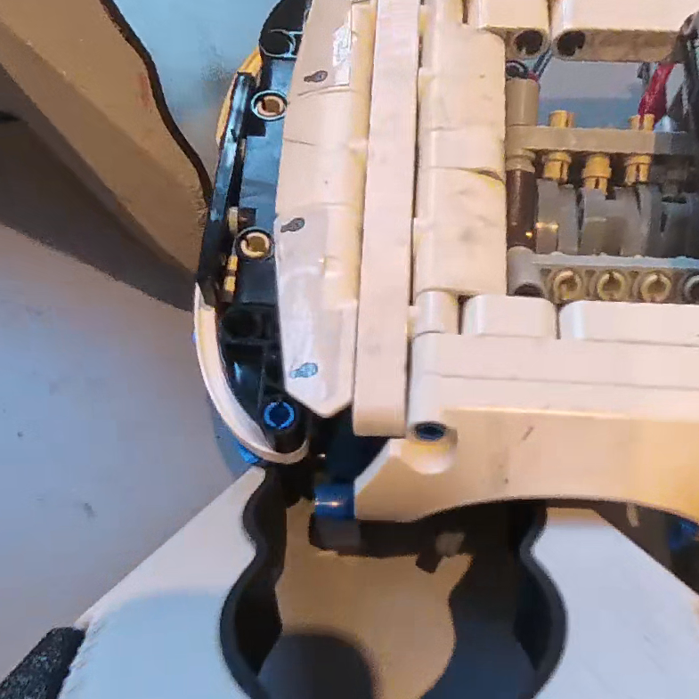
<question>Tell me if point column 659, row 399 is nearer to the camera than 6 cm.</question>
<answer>no</answer>
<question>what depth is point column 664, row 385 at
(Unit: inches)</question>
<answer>4.2 in</answer>
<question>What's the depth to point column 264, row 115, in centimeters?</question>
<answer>15.6 cm</answer>
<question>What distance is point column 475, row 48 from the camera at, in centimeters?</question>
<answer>14.7 cm</answer>
